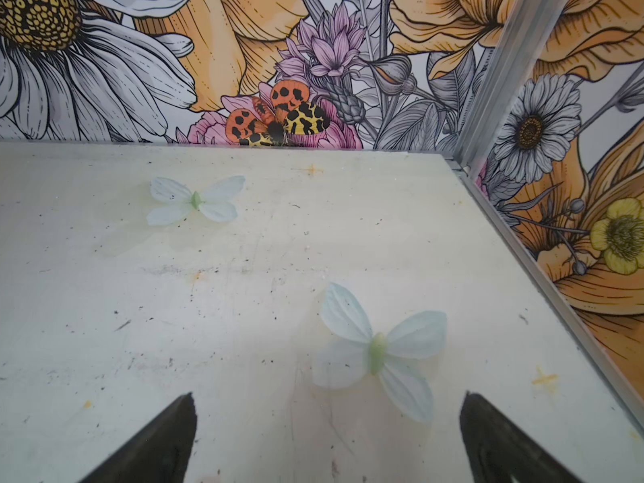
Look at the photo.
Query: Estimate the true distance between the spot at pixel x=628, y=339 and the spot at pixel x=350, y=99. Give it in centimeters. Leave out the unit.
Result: 40.3
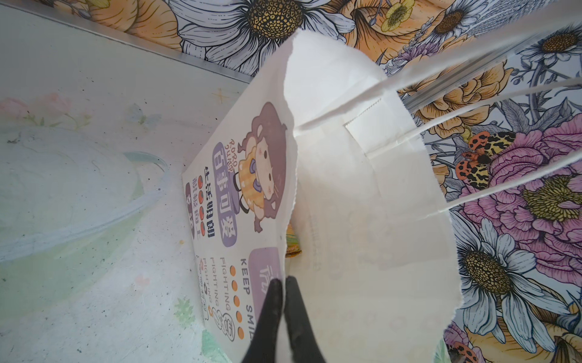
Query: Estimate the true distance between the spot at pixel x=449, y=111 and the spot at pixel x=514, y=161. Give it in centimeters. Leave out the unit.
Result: 20.6
